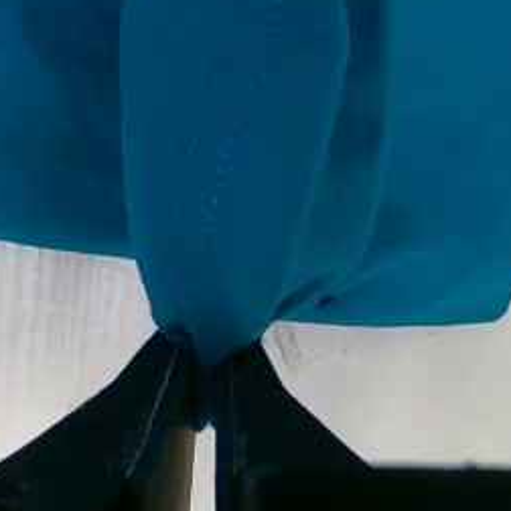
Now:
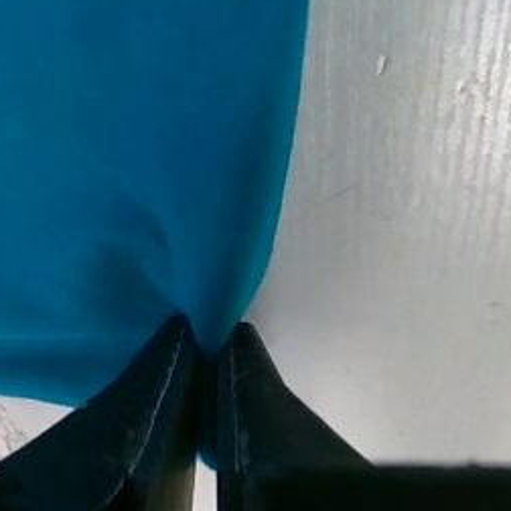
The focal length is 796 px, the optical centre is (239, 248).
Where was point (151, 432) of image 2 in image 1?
on the gripper
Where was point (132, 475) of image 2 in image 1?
on the gripper
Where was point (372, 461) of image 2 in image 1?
on the gripper
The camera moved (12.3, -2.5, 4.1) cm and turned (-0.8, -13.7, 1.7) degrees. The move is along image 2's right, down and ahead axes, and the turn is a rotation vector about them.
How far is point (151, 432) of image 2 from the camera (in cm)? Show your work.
Match in image 1: it moves with the camera, so can't triangulate
Depth by eye ≈ 9.5 cm
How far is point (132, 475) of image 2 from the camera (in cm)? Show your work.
Match in image 1: it moves with the camera, so can't triangulate
Depth by eye ≈ 8.1 cm
